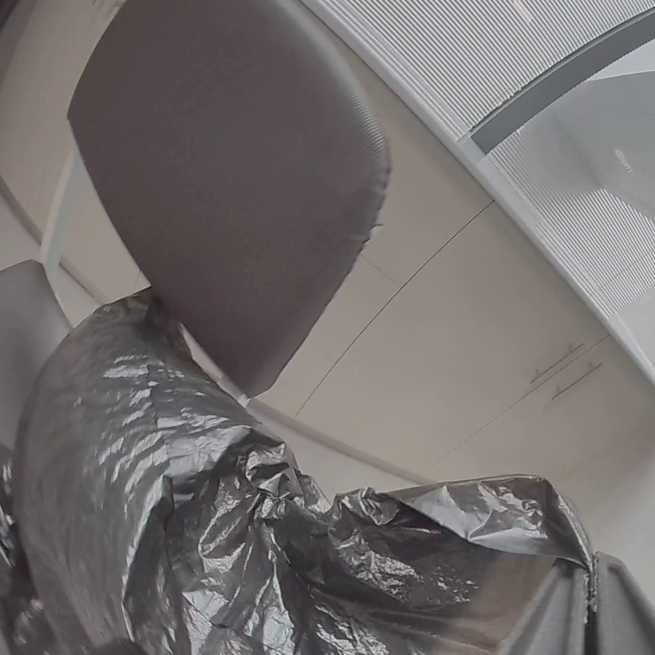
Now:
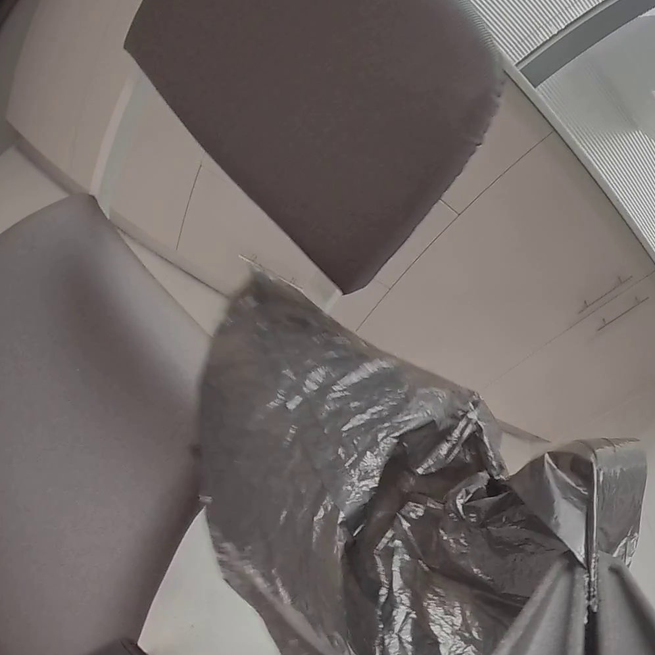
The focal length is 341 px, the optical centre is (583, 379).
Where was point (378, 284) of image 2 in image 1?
[325, 356]
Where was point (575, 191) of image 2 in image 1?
[519, 260]
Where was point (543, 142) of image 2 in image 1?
[482, 212]
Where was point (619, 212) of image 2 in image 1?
[565, 279]
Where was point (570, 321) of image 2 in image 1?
[524, 389]
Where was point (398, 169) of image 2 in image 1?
[281, 274]
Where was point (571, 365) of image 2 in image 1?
[529, 433]
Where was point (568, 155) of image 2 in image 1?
[509, 224]
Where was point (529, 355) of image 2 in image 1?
[484, 425]
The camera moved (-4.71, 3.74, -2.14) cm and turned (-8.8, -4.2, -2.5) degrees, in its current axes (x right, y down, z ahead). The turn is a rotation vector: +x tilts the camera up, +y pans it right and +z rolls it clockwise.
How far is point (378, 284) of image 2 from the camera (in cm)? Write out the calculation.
Match in image 1: (325, 356)
Lens distortion: too large to triangulate
Depth by eye ≈ 62.3 cm
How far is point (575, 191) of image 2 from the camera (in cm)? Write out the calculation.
Match in image 1: (519, 260)
Lens distortion: too large to triangulate
Depth by eye ≈ 56.5 cm
